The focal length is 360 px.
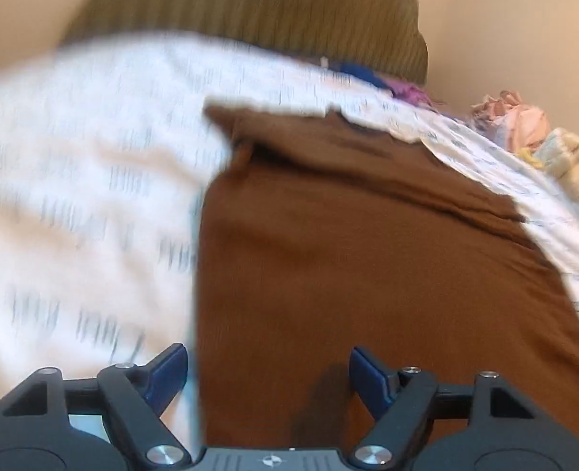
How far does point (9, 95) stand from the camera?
27.7 centimetres

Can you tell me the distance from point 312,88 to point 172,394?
23.32 inches

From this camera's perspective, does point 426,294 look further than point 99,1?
No

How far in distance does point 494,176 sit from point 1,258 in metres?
0.691

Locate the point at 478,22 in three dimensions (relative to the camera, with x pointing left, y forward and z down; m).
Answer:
(-1.221, 1.732, -1.399)

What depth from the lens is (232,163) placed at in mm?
279

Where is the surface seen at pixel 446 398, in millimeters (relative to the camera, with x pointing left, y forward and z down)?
(-46, 86, 45)

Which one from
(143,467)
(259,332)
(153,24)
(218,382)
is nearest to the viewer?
(143,467)

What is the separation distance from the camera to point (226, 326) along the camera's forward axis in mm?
162

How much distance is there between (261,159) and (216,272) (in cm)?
15.4

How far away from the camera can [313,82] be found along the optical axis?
62.9cm

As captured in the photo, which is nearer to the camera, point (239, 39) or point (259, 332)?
point (259, 332)

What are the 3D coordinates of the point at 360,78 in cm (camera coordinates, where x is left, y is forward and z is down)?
(-24.2, 109.5, -53.1)

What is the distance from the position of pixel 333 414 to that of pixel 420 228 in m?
0.209

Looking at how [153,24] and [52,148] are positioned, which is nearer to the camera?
[52,148]

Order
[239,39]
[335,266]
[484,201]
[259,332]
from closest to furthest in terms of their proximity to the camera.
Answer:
1. [259,332]
2. [335,266]
3. [484,201]
4. [239,39]

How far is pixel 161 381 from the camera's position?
4.13 inches

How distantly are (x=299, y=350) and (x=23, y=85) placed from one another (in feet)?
1.375

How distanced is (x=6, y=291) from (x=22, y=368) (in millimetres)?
44

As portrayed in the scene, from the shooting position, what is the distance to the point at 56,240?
0.525 feet

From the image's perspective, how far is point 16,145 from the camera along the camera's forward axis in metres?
0.216

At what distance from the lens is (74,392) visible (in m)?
0.076

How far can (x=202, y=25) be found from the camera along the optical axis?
99.8cm
